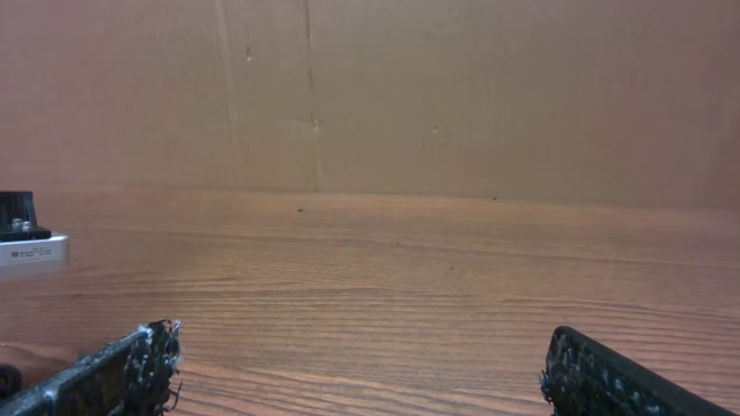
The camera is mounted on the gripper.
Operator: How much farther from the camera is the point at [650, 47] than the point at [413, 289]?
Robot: 3.8 in
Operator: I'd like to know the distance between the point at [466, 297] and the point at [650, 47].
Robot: 16.9 in
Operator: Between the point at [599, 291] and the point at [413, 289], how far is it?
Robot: 7.7 in
